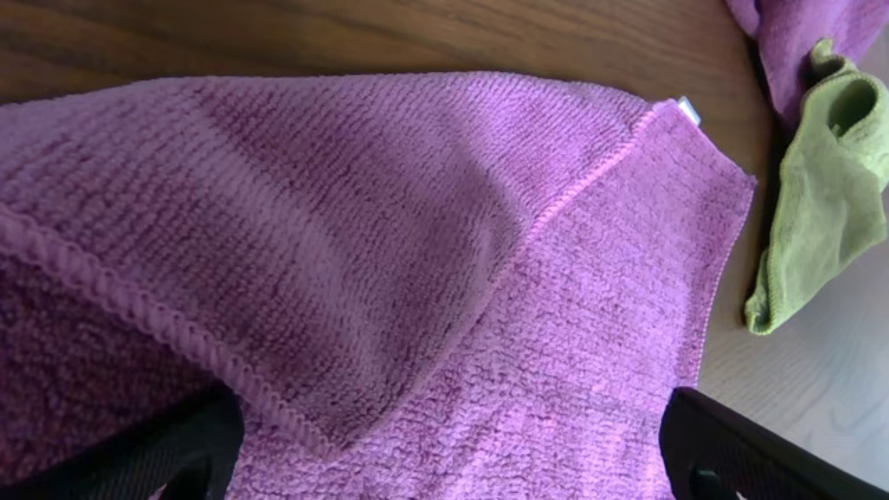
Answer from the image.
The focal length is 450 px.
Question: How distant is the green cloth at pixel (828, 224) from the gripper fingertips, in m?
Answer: 0.359 meters.

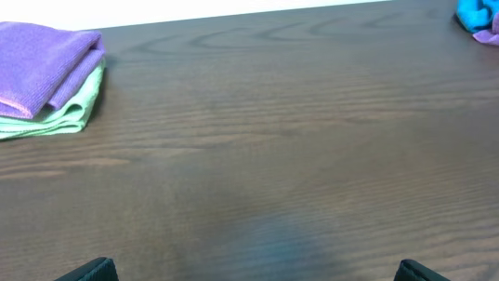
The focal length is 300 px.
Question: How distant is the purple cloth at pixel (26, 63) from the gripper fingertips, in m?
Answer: 0.372 meters.

